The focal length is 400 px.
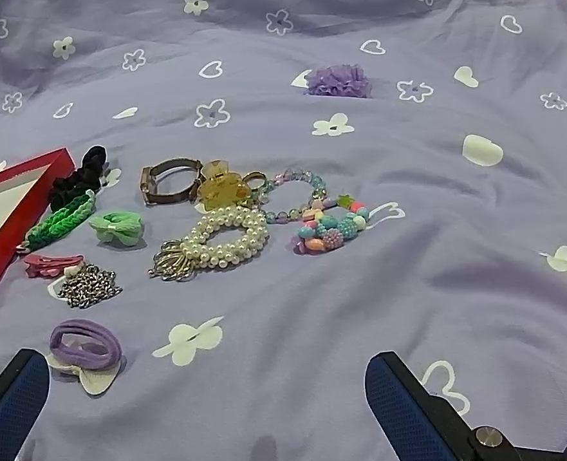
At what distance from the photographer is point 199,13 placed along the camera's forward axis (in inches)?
22.68

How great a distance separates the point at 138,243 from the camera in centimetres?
30.0

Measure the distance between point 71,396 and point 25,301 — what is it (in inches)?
4.74

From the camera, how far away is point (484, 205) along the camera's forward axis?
0.889 ft

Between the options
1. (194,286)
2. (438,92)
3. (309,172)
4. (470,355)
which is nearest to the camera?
(470,355)

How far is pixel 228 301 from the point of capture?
0.759ft

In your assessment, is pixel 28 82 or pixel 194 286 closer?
pixel 194 286

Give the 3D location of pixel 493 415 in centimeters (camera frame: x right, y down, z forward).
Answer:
(10.4, 8.4, 15.5)

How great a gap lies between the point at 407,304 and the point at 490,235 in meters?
0.078

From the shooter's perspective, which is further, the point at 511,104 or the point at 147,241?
the point at 511,104

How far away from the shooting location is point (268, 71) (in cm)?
52.0

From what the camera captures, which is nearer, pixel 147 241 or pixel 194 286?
pixel 194 286

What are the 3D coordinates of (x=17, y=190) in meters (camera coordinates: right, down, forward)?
(-0.347, -0.056, 0.435)

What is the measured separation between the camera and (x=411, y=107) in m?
0.375

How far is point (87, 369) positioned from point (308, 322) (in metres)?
0.124

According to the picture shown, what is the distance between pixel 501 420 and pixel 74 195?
15.46 inches

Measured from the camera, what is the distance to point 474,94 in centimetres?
46.3

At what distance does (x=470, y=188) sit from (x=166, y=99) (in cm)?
40.2

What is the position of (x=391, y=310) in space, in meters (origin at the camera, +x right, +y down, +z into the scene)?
(0.060, 0.042, 0.208)

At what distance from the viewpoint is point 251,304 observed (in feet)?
0.697

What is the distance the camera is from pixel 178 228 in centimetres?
30.6

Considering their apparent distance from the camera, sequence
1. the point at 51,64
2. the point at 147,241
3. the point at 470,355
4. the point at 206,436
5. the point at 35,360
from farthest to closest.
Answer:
the point at 51,64, the point at 147,241, the point at 470,355, the point at 206,436, the point at 35,360

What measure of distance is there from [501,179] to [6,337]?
0.399m
